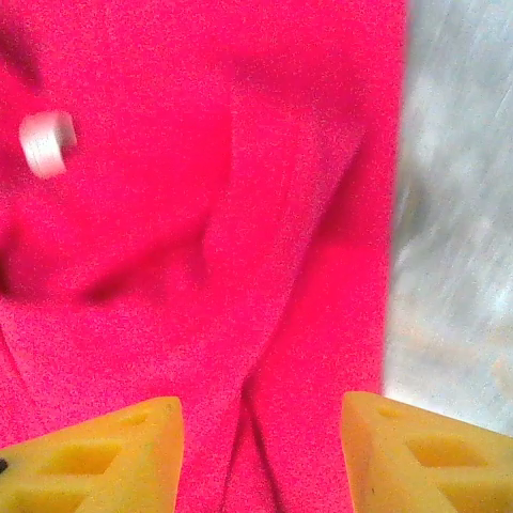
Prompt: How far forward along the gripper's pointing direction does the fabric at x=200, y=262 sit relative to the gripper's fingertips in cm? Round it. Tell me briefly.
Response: Looks like 8 centimeters.

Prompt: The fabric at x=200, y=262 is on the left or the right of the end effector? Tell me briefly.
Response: Left, that's it.

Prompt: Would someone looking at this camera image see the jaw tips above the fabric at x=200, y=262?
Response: No.

